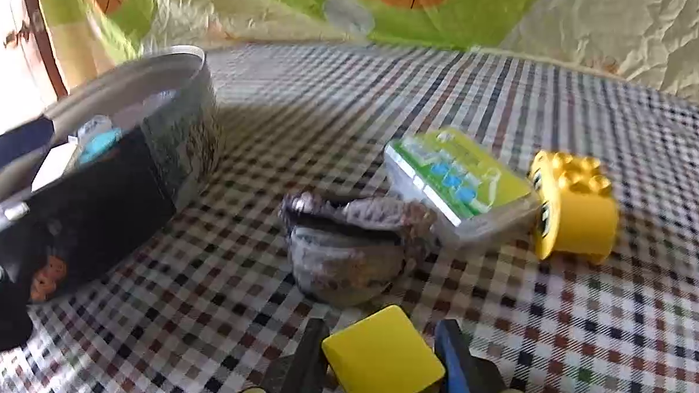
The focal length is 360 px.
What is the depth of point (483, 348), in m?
0.135
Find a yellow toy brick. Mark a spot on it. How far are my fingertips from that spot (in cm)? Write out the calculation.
Where the fingertips would meet: pixel (383, 335), depth ≈ 12.9 cm
Yellow toy brick: pixel (390, 375), depth ≈ 9.5 cm
Forward = object depth − fingertip depth = 9.5 − 12.9 = -3.4 cm
Right of the fingertips ≈ 0.2 cm
Down from the fingertips ≈ 0.2 cm
Total distance = √(forward² + right² + down²) = √((-3.4)² + 0.2² + 0.2²) = 3.4 cm
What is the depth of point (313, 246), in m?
0.138
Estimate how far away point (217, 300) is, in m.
0.158
